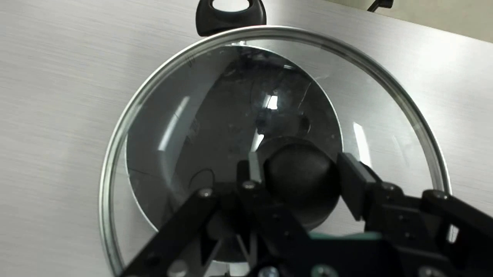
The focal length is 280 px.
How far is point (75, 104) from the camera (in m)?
0.410
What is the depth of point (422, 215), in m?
0.113
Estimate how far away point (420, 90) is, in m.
0.446
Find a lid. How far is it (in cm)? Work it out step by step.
Pixel: (264, 84)
Opposite edges: (103, 169), (407, 94)
Apparent span = sqrt((407 - 103)^2 + (169 - 94)^2) = 313 px
Real span ≈ 22.6 cm
Distance from the camera = focal length * real span / apparent span = 280 * 22.6 / 313 = 20.2 cm
